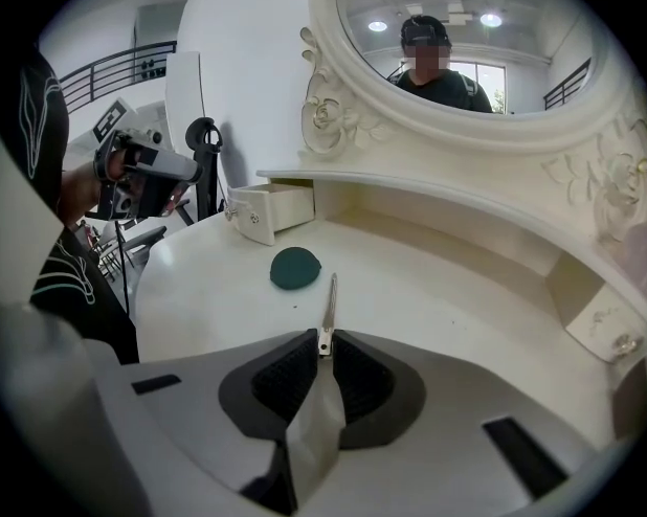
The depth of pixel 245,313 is 140 millimetres.
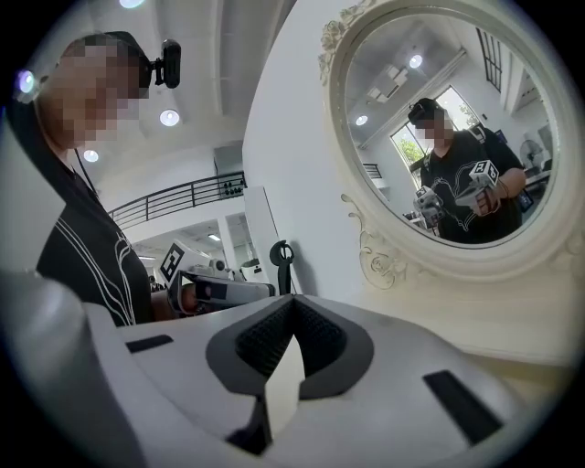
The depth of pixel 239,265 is 3146 millimetres.
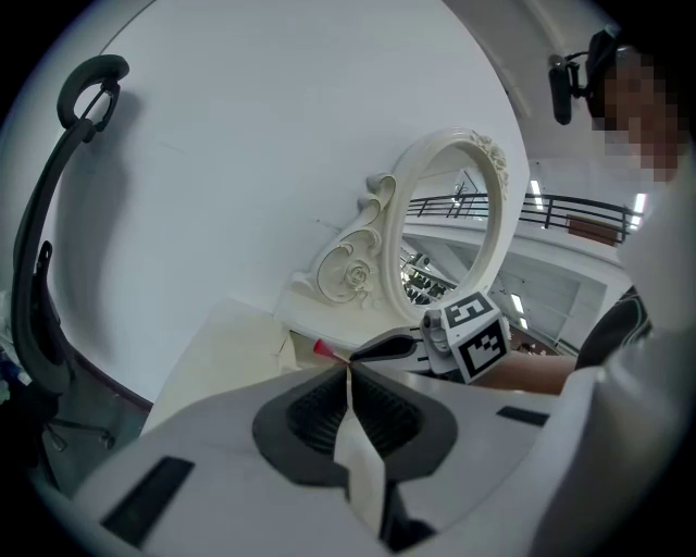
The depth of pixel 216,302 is 326 millimetres.
